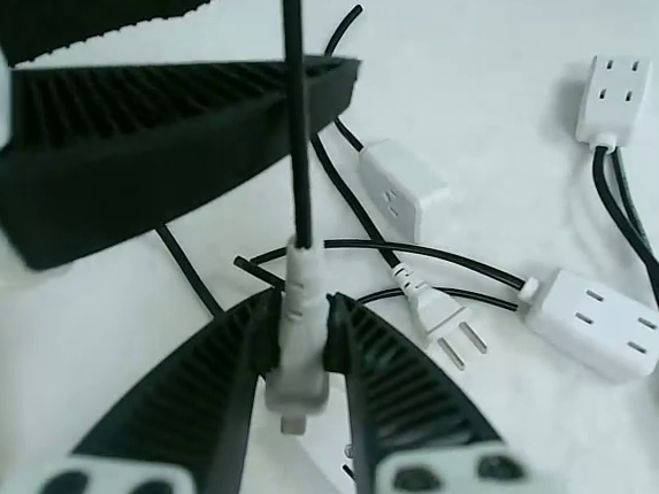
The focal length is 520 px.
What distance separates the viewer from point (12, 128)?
0.07 m

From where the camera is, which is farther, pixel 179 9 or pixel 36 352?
pixel 36 352

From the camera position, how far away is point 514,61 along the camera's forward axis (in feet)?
1.01

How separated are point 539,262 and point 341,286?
0.09 metres

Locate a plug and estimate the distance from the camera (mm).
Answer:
[294, 370], 126 mm

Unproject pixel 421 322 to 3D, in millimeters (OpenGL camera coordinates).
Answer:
(40, -33, -224)

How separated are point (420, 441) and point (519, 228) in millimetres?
187

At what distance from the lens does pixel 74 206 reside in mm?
72

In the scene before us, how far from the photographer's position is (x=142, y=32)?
0.34 m

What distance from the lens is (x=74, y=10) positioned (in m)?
0.11

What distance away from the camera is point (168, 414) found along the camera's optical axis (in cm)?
9.0

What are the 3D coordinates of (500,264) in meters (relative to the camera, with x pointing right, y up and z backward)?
(0.080, -0.008, -0.241)

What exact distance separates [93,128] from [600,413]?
211 mm

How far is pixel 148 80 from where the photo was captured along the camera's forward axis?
8.2 centimetres

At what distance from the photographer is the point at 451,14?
331 mm

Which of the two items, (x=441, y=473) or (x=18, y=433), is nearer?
(x=441, y=473)

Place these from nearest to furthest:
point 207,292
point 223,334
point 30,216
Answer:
1. point 30,216
2. point 223,334
3. point 207,292

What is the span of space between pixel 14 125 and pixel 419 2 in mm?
319
